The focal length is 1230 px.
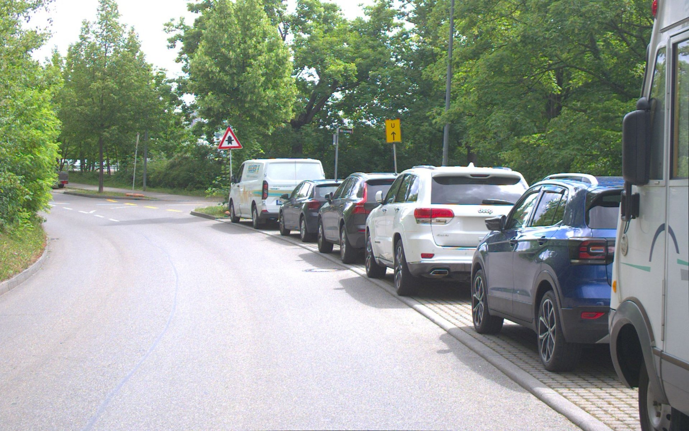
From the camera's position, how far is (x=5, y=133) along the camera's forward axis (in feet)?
67.9

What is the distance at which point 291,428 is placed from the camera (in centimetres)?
803

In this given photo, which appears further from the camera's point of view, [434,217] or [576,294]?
[434,217]

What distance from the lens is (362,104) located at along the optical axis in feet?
199

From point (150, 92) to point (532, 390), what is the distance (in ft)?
166

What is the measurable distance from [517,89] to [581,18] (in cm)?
289

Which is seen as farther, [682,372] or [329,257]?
[329,257]

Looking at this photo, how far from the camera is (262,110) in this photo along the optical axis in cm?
4122

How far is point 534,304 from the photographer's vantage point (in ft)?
34.0

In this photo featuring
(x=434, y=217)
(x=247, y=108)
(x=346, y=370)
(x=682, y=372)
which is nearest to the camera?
(x=682, y=372)

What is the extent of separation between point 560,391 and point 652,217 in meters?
3.09

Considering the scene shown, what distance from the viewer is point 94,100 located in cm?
5940

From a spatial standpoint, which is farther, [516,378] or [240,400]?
[516,378]

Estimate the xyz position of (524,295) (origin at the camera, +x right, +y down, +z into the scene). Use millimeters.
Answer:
(1593, 726, 10730)

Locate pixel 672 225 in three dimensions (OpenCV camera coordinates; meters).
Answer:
(1.56, 0.07, 5.83)

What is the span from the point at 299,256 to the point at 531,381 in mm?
16237

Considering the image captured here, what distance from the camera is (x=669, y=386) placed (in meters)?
5.79

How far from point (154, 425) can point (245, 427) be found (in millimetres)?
611

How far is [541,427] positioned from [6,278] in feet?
41.0

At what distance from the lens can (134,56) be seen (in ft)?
190

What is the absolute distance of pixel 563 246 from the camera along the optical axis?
9.82 meters

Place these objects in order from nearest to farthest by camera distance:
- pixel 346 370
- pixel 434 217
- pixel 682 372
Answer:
pixel 682 372 → pixel 346 370 → pixel 434 217

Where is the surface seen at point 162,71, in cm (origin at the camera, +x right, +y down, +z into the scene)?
(-1006, -779, 6893)
